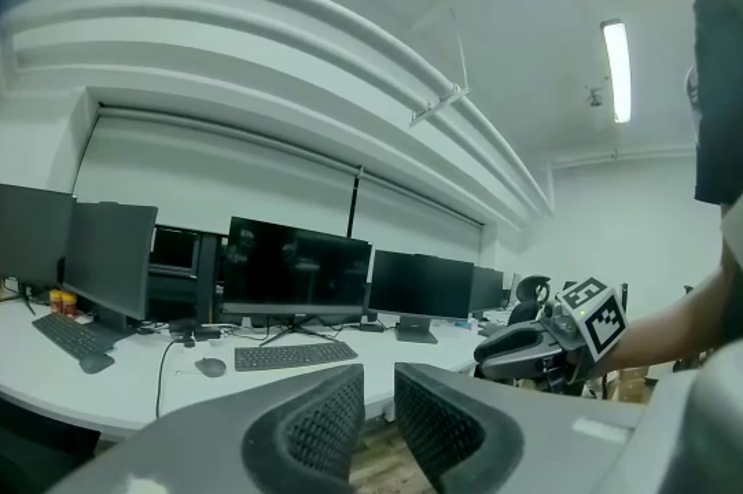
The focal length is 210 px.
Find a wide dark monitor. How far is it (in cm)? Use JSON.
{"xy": [279, 269], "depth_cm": 76.8}
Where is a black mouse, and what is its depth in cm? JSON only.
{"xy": [212, 367], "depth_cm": 45.7}
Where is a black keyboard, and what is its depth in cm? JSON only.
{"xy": [261, 357], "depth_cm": 58.2}
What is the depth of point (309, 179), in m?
1.233
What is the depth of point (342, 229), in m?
1.386
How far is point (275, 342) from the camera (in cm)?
74.3
